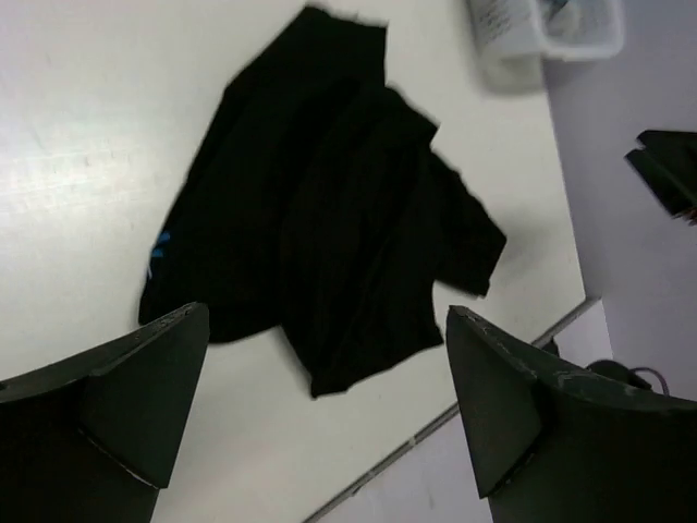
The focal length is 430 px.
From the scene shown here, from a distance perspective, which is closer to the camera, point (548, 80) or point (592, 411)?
point (592, 411)

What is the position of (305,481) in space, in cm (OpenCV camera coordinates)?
(-3.4, 20.9, 41.2)

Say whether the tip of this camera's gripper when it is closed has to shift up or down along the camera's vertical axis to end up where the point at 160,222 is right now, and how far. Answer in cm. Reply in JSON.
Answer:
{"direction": "up", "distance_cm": 5.1}

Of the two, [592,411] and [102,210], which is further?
[102,210]

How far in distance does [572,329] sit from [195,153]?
2.152 feet

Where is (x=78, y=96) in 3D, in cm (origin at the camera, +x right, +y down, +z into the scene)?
(-19.0, -12.3, 30.8)

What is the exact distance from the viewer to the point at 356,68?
45.6cm

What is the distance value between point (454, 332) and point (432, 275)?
38.2 centimetres

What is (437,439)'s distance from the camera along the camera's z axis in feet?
1.70

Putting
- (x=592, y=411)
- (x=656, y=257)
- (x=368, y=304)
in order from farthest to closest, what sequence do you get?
(x=656, y=257), (x=368, y=304), (x=592, y=411)

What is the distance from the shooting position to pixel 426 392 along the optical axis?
514mm

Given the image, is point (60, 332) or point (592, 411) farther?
point (60, 332)

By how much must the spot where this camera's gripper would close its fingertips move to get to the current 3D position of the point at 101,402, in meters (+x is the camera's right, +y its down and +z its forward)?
(-0.043, 0.011, -0.064)

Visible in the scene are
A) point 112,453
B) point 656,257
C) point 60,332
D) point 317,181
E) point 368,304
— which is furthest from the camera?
point 656,257

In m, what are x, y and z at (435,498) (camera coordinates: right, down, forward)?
(0.115, 0.281, 0.512)

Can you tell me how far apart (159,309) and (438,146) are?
0.39 m

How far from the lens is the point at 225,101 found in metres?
0.37

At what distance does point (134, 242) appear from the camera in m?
0.33

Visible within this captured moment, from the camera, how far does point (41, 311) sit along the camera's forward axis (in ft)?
0.96

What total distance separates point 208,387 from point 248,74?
27.7 centimetres

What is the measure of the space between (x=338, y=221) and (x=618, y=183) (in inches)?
22.33

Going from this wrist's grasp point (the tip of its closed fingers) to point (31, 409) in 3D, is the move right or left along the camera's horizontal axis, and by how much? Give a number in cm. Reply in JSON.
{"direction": "left", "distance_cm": 4.3}

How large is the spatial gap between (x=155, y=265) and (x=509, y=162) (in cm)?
52.1

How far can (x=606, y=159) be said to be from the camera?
2.327ft

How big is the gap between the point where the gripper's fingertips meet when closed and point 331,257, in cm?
24.7

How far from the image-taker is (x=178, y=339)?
0.12 metres

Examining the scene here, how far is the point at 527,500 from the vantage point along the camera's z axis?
0.08 meters
